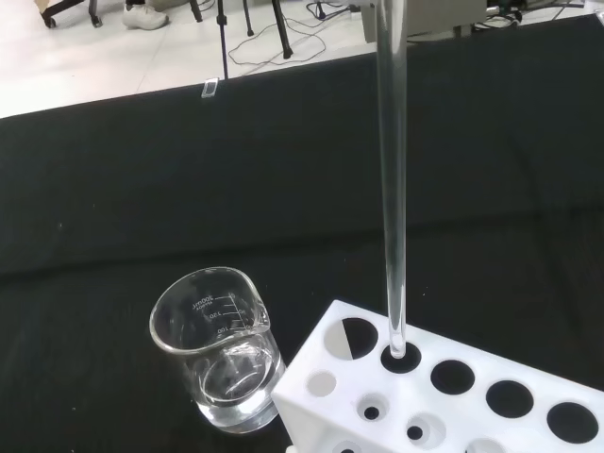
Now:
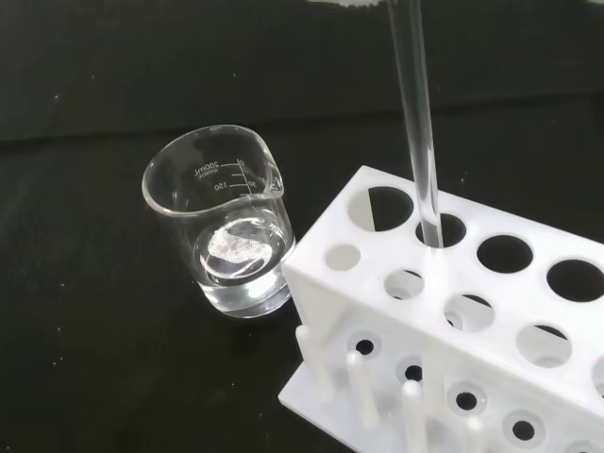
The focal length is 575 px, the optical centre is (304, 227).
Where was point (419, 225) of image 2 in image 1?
[384, 352]
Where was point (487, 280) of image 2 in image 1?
[439, 401]
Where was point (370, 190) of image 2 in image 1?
[343, 320]
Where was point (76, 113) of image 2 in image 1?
[80, 241]
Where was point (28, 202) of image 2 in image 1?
[38, 328]
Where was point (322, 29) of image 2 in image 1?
[297, 157]
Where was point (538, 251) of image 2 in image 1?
[479, 374]
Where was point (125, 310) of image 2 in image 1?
[130, 431]
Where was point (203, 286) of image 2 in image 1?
[201, 405]
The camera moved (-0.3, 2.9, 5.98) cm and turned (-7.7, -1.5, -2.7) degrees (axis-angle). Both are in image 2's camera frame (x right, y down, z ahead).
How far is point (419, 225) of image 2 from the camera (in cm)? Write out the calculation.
Match in image 1: (384, 352)
Lens distortion: small
Corrected for the turn = (384, 352) rotated by (7.7, 1.5, 2.7) degrees = (394, 277)
Shift in y = 277 − 225 = 52 px
Pixels from centre = 277 − 227 = 50 px
Depth = (focal length × move down − pixels from centre × move ahead) / shift = (575 × 2.9 − 50 × 5.98) / 52 = (1667.5 − 299) / 52 = 1368.5 / 52 = 26.3 cm
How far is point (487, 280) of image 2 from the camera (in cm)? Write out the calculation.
Match in image 1: (439, 401)
Lens distortion: small
Corrected for the turn = (439, 401) rotated by (7.7, 1.5, 2.7) degrees = (444, 327)
Shift in y = 327 − 280 = 47 px
Pixels from centre = 327 − 227 = 100 px
Depth = (focal length × move down − pixels from centre × move ahead) / shift = (575 × 2.9 − 100 × 5.98) / 47 = (1667.5 − 598) / 47 = 1069.5 / 47 = 22.8 cm
